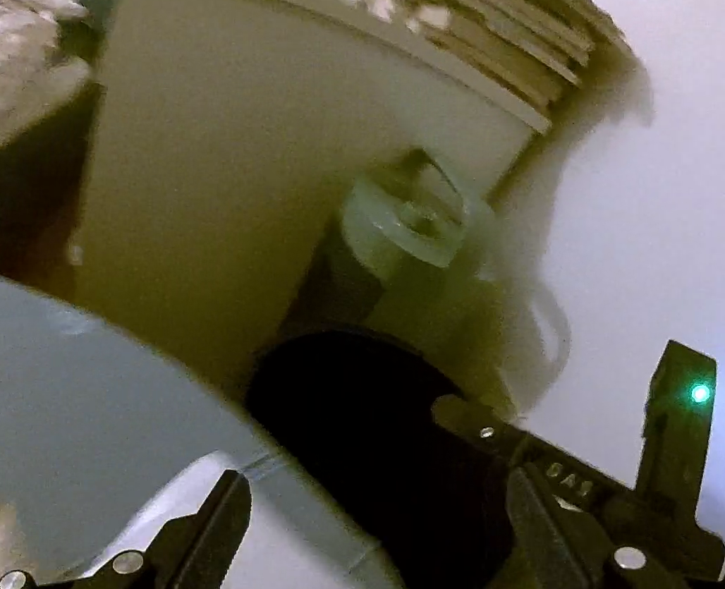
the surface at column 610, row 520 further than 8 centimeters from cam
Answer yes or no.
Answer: Yes
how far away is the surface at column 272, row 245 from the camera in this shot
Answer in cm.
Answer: Approximately 63 centimeters.
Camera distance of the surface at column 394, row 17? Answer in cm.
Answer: It's 59 centimeters away.
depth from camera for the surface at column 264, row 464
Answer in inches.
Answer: Around 8 inches.
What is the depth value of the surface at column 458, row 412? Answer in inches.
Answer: That's 9 inches.
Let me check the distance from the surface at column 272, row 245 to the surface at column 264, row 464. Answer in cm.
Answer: About 47 centimeters apart.
